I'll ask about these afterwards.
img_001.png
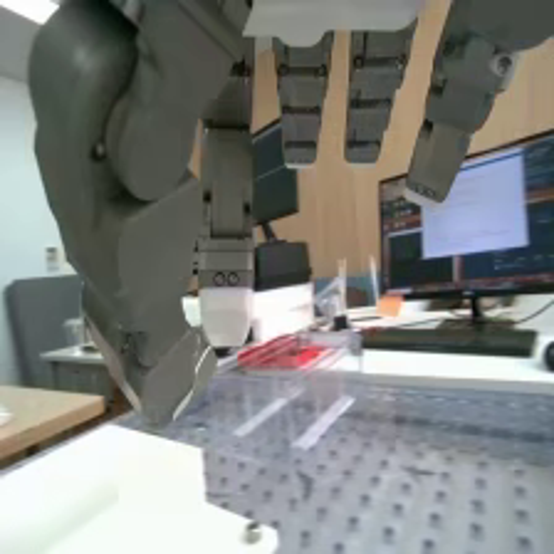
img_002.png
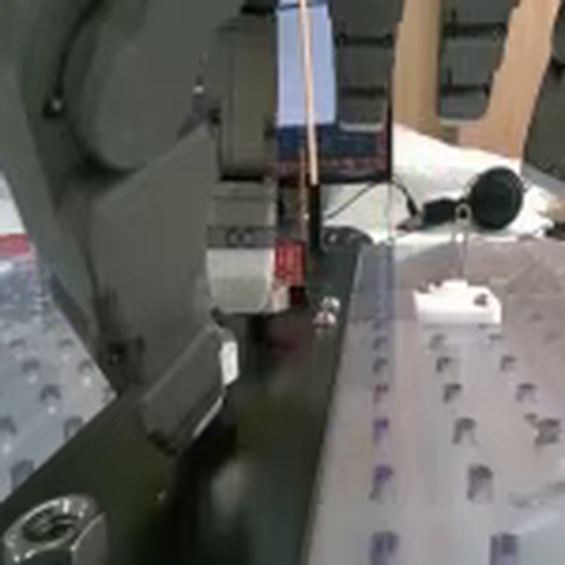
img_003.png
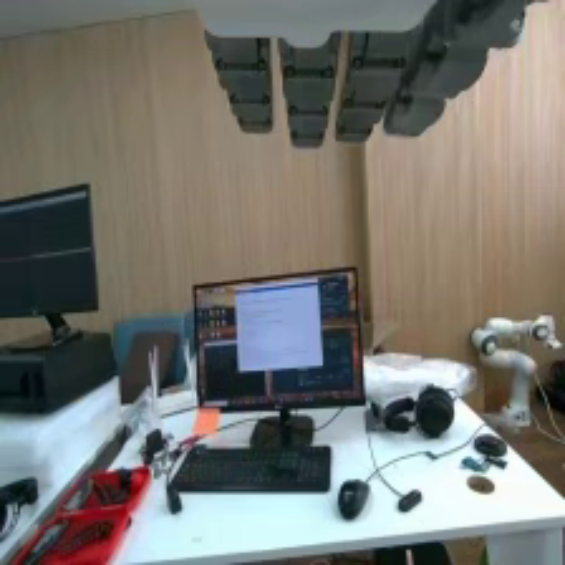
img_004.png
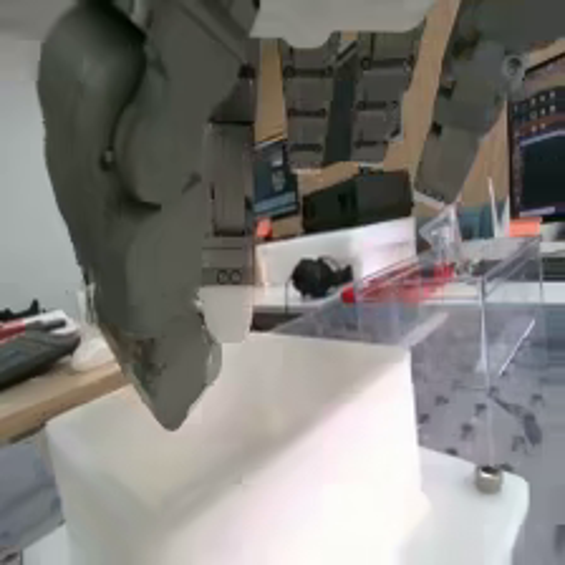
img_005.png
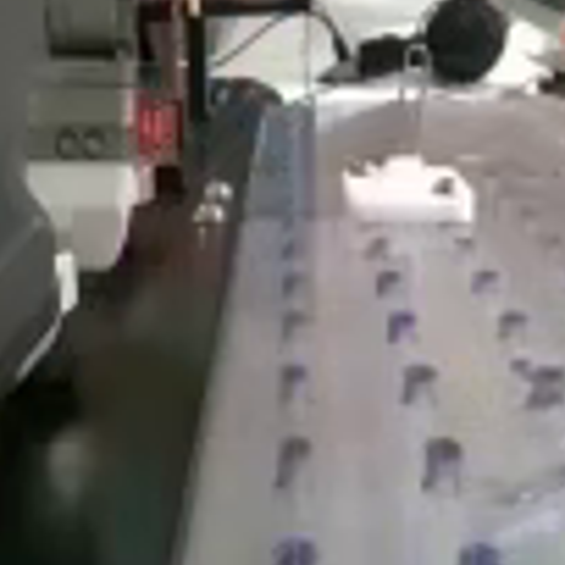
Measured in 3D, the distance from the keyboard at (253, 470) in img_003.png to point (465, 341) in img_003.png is 88.8 inches.
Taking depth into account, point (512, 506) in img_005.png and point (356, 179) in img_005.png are 6.0 inches apart.
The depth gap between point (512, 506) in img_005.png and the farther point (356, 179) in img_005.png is 5.6 inches.
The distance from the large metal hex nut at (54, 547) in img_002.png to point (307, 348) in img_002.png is 5.2 inches.
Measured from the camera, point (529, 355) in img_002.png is 7.6 inches away.
